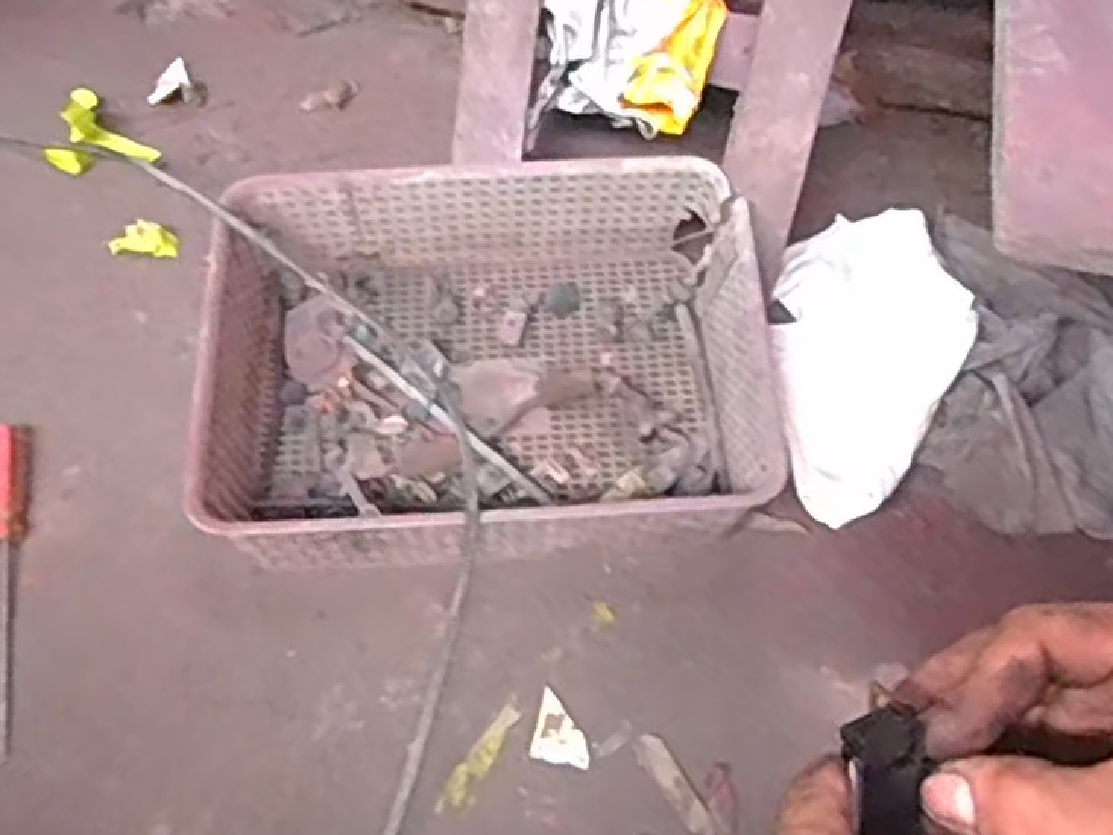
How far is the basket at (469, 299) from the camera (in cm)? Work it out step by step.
Endpoints: (190, 392), (774, 362)
Physical size ≈ 39.7 cm
Apparent size = √((774 − 190)² + (392 − 362)²) = 585 px
Focal length ≈ 1070 px
Depth = focal length × physical size ÷ apparent size = 1070 × 39.7 ÷ 585 = 72.6 cm
